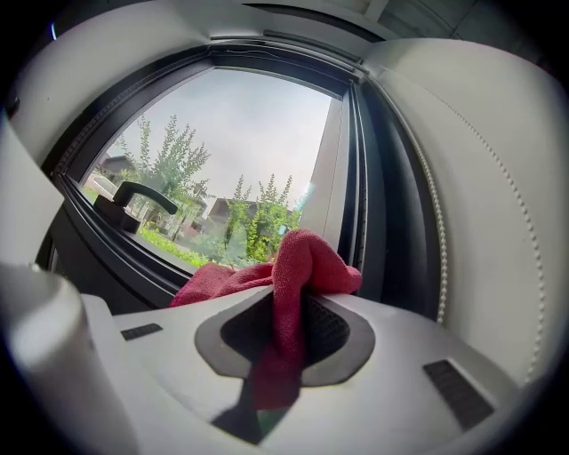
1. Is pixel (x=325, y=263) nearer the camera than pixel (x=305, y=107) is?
yep
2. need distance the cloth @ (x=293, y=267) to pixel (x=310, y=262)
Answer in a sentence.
In the real scene, the cloth @ (x=293, y=267) and pixel (x=310, y=262) are separated by 0.01 m, point to point.
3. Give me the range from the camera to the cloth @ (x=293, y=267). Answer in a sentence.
Looking through the camera, the cloth @ (x=293, y=267) is about 0.08 m away.
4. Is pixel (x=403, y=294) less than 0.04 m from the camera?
nope
